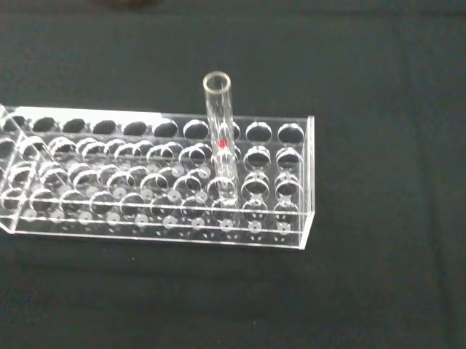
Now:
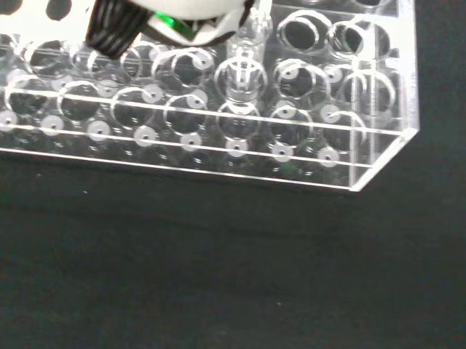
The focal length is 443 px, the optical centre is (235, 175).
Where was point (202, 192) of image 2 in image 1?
[206, 255]
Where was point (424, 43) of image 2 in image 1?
[344, 152]
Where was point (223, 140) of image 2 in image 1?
[217, 222]
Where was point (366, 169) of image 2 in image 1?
[301, 234]
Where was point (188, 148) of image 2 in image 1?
[196, 228]
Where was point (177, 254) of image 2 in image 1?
[191, 295]
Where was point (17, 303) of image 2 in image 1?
[95, 329]
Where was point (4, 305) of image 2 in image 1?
[87, 331]
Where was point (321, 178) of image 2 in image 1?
[280, 242]
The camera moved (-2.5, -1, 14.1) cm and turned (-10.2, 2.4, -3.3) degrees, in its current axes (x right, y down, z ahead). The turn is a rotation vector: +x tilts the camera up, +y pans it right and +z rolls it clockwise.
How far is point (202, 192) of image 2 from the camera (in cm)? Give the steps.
In image 1: (206, 255)
Lens distortion: small
With the camera's turn undone = (206, 255) rotated by (10.2, -2.4, 3.3) degrees = (186, 173)
Disparity in y = 173 - 192 = -19 px
Pixels from centre = 173 - 175 = -2 px
Depth = (focal length * move down - pixels from centre * move ahead) / disparity = (443 * (-1) - (-2) * 14.1) / (-19) = (-443 - (-28.2)) / (-19) = -414.8 / (-19) = 21.8 cm
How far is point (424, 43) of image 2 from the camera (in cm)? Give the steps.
In image 1: (344, 152)
Lens distortion: small
With the camera's turn undone = (344, 152) rotated by (10.2, -2.4, 3.3) degrees = (330, 78)
Disparity in x = 330 - 424 = -94 px
Pixels from centre = 330 - 235 = 95 px
Depth = (focal length * move right - pixels from centre * move ahead) / disparity = (443 * (-2.5) - 95 * 14.1) / (-94) = (-1107.5 - 1339.5) / (-94) = -2447 / (-94) = 26.0 cm
